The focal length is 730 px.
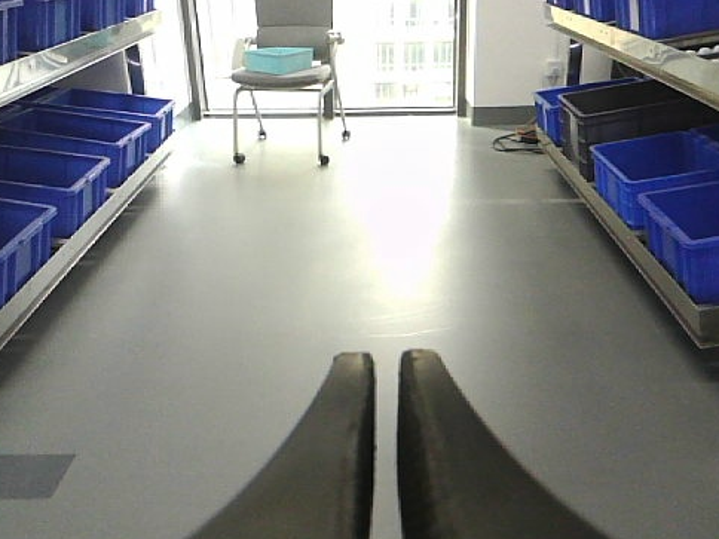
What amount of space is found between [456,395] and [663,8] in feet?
6.675

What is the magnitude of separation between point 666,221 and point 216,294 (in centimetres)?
135.4

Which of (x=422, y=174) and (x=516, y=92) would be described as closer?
(x=422, y=174)

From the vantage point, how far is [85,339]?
212.6 centimetres

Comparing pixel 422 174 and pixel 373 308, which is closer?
pixel 373 308

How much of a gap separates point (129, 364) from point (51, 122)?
52.34 inches

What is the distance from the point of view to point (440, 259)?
2568 mm

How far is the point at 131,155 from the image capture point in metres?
2.771

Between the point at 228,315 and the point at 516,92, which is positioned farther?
the point at 516,92

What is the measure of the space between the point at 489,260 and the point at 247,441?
3.871 feet

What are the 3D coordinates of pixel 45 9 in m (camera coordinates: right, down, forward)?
(-0.857, -0.712, 2.007)

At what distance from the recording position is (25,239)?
1.864 m

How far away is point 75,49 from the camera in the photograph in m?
2.272

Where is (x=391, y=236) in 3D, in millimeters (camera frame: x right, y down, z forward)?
(120, -123, 2774)

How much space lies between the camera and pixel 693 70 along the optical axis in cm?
165.5

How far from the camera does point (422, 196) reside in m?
3.178

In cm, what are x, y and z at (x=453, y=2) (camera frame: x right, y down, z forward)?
(58.6, -166.8, 448.5)

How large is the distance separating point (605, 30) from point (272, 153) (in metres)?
2.038

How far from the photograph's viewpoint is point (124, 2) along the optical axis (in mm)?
2770

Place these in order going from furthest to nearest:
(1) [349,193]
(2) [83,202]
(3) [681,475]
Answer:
(1) [349,193], (2) [83,202], (3) [681,475]

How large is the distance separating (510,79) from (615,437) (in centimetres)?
298.5

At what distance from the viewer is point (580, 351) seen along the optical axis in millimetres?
1957

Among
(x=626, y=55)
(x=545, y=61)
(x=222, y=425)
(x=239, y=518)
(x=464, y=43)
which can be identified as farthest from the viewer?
(x=464, y=43)
